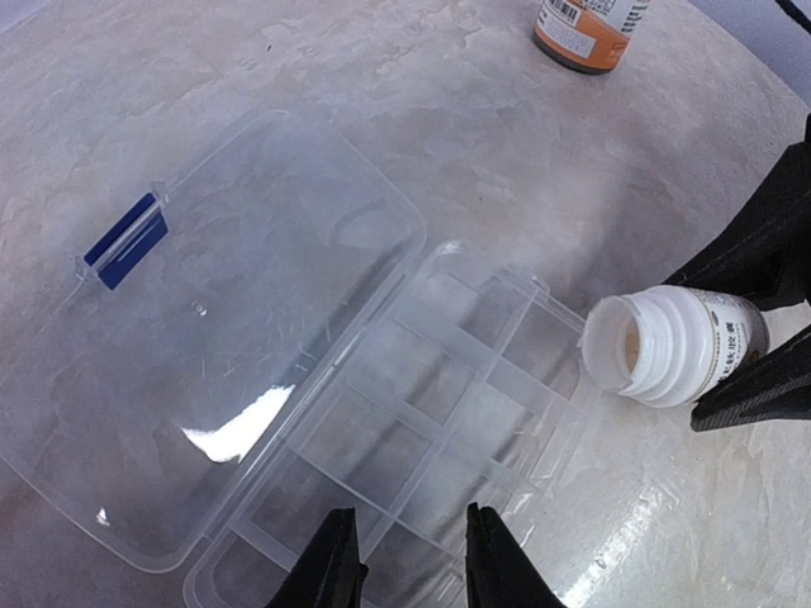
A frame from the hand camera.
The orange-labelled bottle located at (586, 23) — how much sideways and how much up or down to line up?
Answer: Right: 9.0 centimeters / up: 13.4 centimeters.
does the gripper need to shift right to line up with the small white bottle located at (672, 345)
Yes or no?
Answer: Yes.
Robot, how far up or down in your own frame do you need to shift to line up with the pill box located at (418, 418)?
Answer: Up: 0.1 centimeters.
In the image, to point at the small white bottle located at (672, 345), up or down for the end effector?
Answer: Up.
